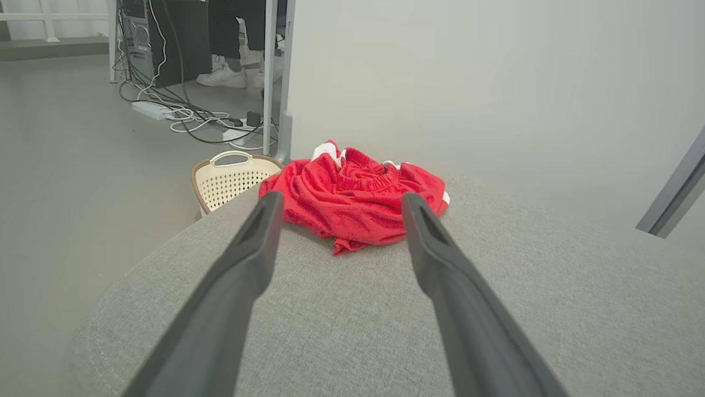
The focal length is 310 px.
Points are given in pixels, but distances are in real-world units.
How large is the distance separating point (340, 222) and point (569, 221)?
330 millimetres

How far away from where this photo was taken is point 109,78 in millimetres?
1930

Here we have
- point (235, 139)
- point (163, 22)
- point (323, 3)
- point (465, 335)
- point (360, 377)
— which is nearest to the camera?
point (465, 335)

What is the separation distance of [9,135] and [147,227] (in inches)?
39.32

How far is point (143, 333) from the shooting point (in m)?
0.22

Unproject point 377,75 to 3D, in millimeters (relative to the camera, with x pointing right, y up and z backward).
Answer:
(69, 332, -819)

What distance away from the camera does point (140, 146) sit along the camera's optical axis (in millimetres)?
1316

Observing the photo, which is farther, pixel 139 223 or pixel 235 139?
pixel 235 139

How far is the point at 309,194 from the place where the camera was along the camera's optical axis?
313mm

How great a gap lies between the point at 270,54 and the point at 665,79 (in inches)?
42.73

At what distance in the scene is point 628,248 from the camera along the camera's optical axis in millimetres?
378

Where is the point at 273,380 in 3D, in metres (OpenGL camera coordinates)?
(-0.051, -0.117, -0.204)

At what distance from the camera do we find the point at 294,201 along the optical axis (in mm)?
326

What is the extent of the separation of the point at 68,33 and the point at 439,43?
2717mm

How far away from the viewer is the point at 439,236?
8.5 cm

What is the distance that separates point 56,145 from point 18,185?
11.55 inches

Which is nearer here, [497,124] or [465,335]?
[465,335]

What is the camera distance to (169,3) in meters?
1.61

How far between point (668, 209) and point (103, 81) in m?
2.71

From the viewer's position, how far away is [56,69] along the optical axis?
195.7 cm

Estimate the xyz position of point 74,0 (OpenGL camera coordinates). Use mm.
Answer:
(-1951, 1383, -1992)

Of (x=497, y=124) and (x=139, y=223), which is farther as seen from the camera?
(x=139, y=223)

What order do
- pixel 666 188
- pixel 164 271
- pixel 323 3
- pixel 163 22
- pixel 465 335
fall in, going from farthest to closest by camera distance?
pixel 163 22 → pixel 323 3 → pixel 666 188 → pixel 164 271 → pixel 465 335
